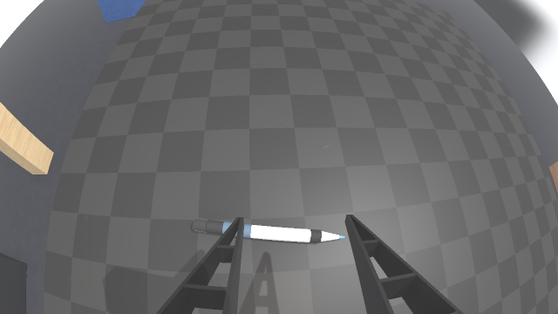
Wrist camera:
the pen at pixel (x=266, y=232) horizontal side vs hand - left
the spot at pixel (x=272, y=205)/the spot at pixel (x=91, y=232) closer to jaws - the spot at pixel (x=272, y=205)
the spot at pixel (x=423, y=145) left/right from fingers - 16.2 cm to the right
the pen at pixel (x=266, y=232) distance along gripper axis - 4.9 cm
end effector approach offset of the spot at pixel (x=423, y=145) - 13.5 cm
